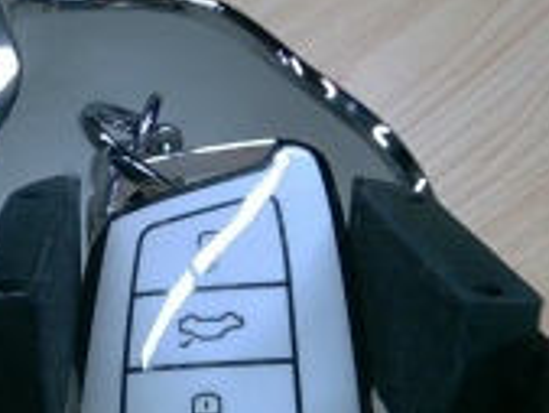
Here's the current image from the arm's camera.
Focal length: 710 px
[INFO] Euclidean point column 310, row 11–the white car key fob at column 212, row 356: 21 cm
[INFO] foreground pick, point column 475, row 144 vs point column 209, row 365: point column 209, row 365
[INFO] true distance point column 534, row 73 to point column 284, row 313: 21 cm
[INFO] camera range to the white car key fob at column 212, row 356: 9 cm
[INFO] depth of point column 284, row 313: 9 cm
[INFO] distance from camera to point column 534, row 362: 8 cm
